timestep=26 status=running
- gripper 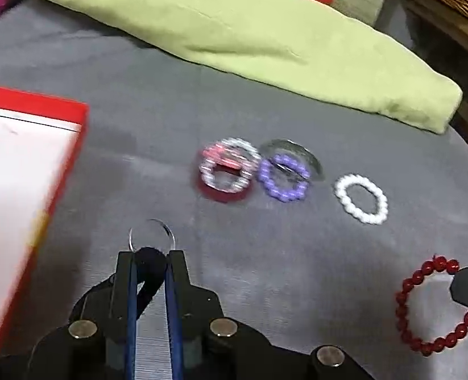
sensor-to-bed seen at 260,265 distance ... 25.4 cm
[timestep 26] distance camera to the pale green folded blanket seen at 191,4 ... 39.8 cm
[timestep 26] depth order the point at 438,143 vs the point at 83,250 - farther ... the point at 438,143
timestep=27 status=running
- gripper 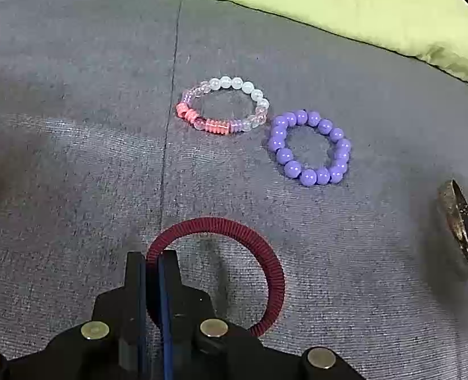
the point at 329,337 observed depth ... 13.9 cm
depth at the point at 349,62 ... 30.6 cm
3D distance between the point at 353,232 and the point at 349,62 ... 19.6 cm
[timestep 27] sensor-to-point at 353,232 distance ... 17.8 cm
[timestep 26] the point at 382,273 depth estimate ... 29.1 cm
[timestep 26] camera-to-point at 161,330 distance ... 19.4 cm
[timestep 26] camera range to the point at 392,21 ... 101.8 cm
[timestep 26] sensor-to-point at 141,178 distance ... 27.4 cm
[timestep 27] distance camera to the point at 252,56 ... 25.3 cm
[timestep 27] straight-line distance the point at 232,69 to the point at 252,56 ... 3.2 cm
